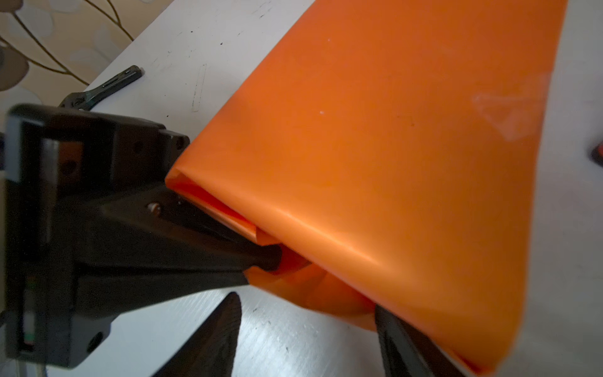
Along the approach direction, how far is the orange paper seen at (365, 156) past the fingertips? Close to 0.020 metres.
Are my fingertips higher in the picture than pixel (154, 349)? Yep.
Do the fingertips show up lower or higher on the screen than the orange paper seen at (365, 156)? The fingertips are lower in the photo.
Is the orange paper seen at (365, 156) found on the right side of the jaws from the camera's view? Yep
